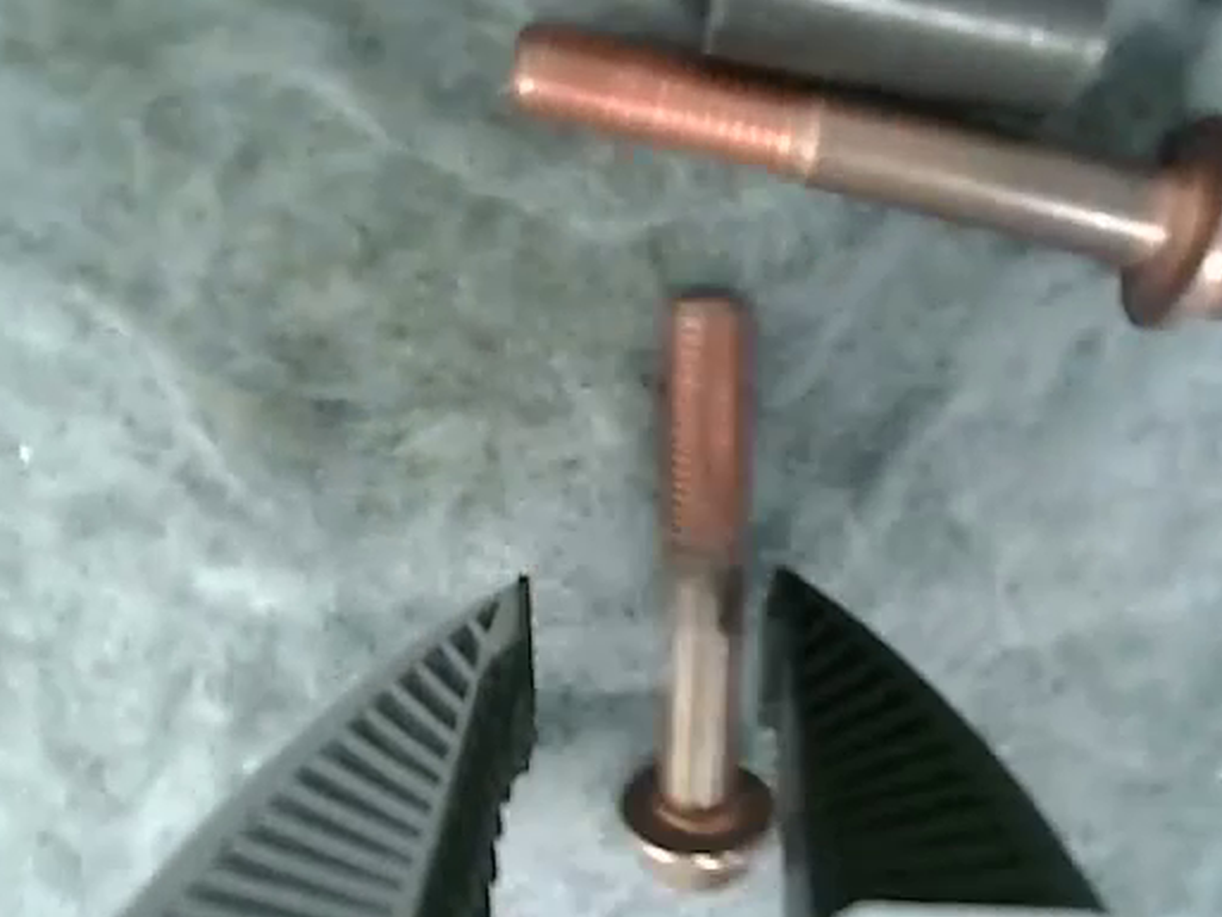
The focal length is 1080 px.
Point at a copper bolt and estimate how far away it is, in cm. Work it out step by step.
Pixel: (696, 811)
Edge pixels: (696, 294), (696, 887)
Span in the image = 887 - 294 = 593 px
Actual span: about 7.3 cm
Depth = focal length * actual span / span in the image = 1080 * 7.3 / 593 = 13.3 cm
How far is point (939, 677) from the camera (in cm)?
13.7
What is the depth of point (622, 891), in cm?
15.6
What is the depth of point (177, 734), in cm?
14.9
